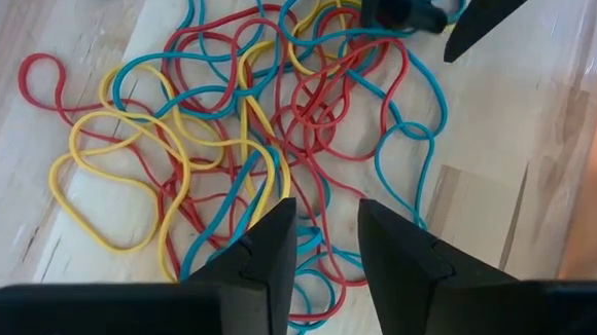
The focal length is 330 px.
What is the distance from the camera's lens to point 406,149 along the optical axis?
174 mm

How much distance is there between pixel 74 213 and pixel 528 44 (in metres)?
0.25

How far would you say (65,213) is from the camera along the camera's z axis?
0.17 m

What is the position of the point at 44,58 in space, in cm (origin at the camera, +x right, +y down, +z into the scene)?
(-13.1, -5.7, 17.2)

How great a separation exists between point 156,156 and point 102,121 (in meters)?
0.03

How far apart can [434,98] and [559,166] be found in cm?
7.5

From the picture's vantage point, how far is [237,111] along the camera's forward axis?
0.555 feet

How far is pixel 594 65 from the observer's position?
17.9 cm

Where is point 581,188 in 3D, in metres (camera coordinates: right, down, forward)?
(0.149, 0.011, 0.174)

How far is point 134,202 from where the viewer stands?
0.17 meters

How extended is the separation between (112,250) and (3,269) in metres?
0.05

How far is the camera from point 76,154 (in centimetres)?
16.6

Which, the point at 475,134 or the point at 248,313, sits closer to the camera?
the point at 248,313

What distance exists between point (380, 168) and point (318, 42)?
0.07m

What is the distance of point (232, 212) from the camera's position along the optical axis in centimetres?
16.5

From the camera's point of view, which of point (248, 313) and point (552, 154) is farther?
point (552, 154)

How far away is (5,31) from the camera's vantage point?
0.17 meters

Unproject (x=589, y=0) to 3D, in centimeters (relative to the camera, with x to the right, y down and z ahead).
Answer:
(16.1, -9.3, 18.1)

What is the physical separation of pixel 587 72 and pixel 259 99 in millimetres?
178

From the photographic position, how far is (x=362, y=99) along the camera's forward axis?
17.5 cm

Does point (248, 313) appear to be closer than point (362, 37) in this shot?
Yes
